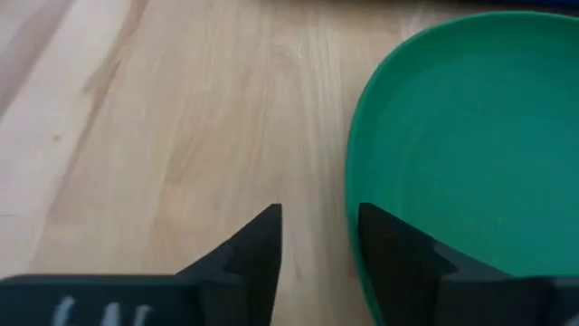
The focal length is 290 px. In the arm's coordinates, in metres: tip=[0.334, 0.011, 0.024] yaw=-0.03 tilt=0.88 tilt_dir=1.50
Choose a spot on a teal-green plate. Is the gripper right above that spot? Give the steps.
Teal-green plate: at (463, 158)
Where the gripper would land: (309, 236)
Offset right in the picture ≈ 0.078 m
Offset up in the picture ≈ 0.038 m
Picture right, in the arm's axes = (cos(yaw), sin(yaw)) = (cos(-0.03), sin(-0.03)) = (1.000, -0.030)
Picture up, in the arm's axes = (-sin(yaw), cos(yaw)) = (0.030, 1.000)
Move = offset right × picture right + offset up × picture up = 0.078 × (1.000, -0.030) + 0.038 × (0.030, 1.000) = (0.079, 0.036) m
Goal = tip + move = (0.334, 0.011) + (0.079, 0.036) = (0.413, 0.047) m
Distance to move = √(0.079² + 0.036²) = 0.087 m
Lined up (within 0.02 m)? 0.087 ≥ 0.02, so no
